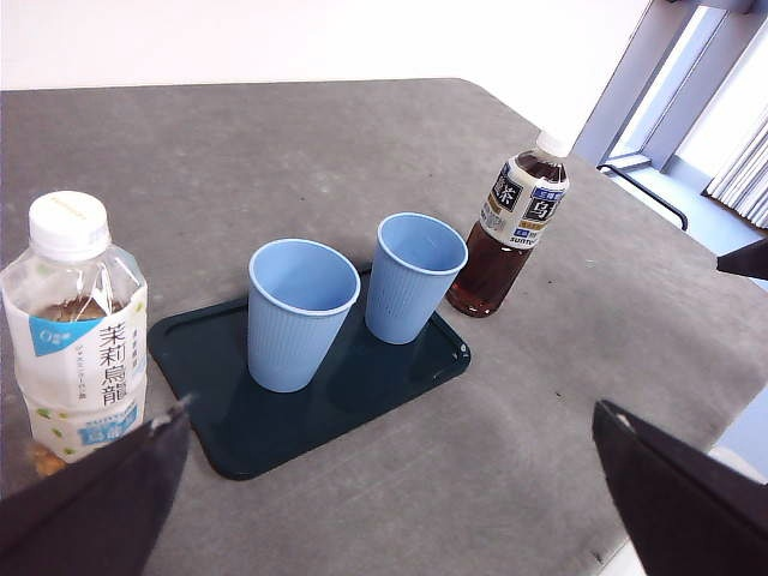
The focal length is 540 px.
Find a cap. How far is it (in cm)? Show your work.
Position in the image: (67, 221)
Endpoints: (69, 191), (69, 261)
Span in the image = 261 - 191 = 70 px
Physical span: about 3.2 cm
Depth = focal length * physical span / span in the image = 540 * 3.2 / 70 = 24.7 cm
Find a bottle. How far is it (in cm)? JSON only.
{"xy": [529, 189], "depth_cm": 49.7}
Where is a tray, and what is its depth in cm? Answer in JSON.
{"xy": [252, 429], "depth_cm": 42.0}
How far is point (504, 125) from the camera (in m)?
1.05
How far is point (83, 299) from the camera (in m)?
0.25
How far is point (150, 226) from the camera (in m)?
0.56
